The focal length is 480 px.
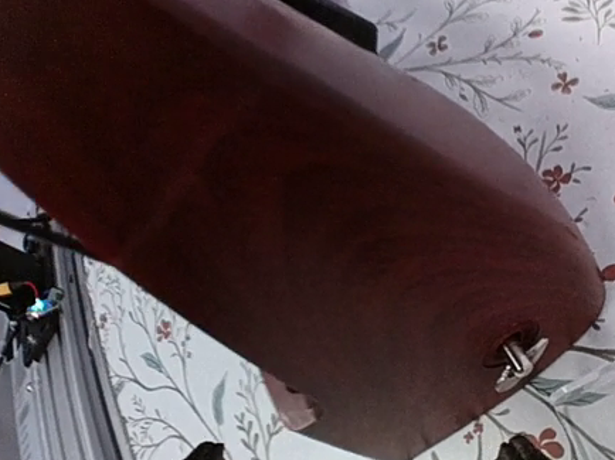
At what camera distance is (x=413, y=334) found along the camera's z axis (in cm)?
11.3

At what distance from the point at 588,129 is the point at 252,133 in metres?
0.158

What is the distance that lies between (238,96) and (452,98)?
178mm

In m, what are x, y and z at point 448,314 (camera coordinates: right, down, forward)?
(0.034, 0.021, 0.112)

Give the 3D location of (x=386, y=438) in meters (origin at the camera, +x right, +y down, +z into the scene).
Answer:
(0.024, 0.068, 0.146)

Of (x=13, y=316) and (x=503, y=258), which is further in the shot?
(x=13, y=316)

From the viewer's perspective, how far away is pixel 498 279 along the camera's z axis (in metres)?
0.108

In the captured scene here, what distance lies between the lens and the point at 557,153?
0.177 meters

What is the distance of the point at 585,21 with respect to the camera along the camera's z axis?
0.626 ft

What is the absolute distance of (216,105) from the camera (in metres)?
0.074

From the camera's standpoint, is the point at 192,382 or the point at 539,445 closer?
the point at 539,445

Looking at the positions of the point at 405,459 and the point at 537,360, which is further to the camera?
the point at 405,459

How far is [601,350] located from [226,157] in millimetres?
137

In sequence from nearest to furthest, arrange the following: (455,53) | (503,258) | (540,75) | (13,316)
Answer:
(503,258) → (540,75) → (455,53) → (13,316)

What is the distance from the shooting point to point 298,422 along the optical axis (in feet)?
0.418

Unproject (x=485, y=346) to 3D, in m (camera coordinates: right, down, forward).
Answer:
(0.049, 0.033, 0.126)

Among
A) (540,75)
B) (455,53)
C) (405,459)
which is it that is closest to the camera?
(405,459)

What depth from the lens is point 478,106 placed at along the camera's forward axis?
21.3 cm

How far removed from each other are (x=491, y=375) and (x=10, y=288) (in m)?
0.469

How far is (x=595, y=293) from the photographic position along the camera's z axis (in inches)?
5.21

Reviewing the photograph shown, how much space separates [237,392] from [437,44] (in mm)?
216

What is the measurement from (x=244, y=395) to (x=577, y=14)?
0.254 metres

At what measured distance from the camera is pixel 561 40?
196mm
